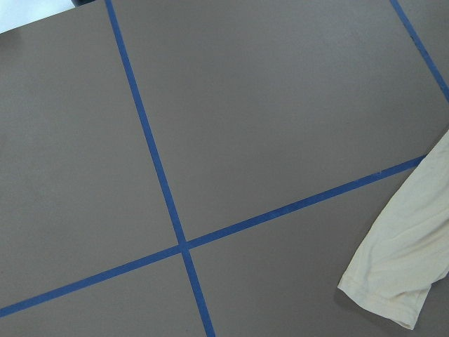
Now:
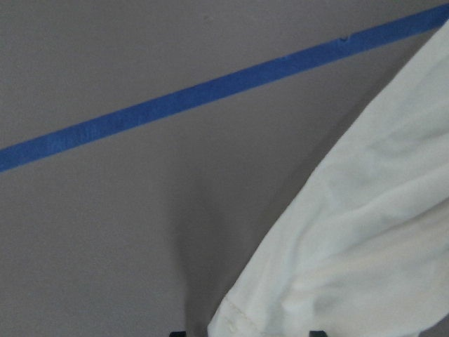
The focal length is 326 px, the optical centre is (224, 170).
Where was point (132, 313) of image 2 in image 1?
[306, 282]
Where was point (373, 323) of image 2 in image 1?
[406, 285]
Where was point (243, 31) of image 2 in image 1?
[339, 172]
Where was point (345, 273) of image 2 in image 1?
[391, 264]
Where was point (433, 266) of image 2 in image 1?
[428, 261]
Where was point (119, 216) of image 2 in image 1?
[298, 242]
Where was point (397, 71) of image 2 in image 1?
[401, 184]
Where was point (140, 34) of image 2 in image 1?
[302, 175]
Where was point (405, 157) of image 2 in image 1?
[409, 217]
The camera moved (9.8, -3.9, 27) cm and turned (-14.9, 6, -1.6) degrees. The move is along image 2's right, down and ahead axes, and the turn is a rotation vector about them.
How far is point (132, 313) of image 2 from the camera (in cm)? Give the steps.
Match in image 1: (306, 282)
Lens distortion: small
Corrected for the turn = (306, 282) rotated by (14.9, -6, 1.6) degrees = (265, 193)
Parallax in x = 265 - 132 = 133 px
Pixels from centre = 265 - 224 = 41 px
Depth = (focal length · move right - pixels from centre · move ahead) / parallax = (326 · 9.8 - 41 · 27) / 133 = (3194.8 - 1107) / 133 = 2087.8 / 133 = 15.7 cm
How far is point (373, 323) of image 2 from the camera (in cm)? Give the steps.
Match in image 1: (406, 285)
Lens distortion: small
Corrected for the turn = (406, 285) rotated by (14.9, -6, 1.6) degrees = (353, 197)
Parallax in y = 197 - 323 = -126 px
Pixels from centre = 197 - 170 = 27 px
Depth = (focal length · move down - pixels from centre · move ahead) / parallax = (326 · (-3.9) - 27 · 27) / (-126) = (-1271.4 - 729) / (-126) = -2000.4 / (-126) = 15.9 cm
